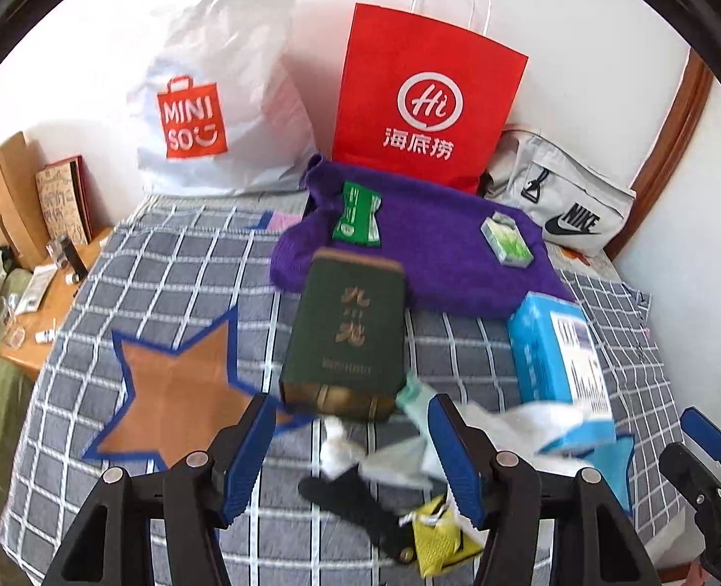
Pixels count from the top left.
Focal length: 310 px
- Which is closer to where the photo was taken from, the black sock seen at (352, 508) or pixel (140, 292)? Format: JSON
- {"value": "black sock seen at (352, 508)"}
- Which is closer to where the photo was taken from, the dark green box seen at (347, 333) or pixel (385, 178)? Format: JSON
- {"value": "dark green box seen at (347, 333)"}
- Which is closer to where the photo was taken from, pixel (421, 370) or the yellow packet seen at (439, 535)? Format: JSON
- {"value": "yellow packet seen at (439, 535)"}
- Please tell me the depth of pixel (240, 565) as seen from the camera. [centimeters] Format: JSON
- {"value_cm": 13.3}
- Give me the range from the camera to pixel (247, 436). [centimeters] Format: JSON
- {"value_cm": 8.0}
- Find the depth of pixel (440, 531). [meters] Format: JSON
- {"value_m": 0.148}
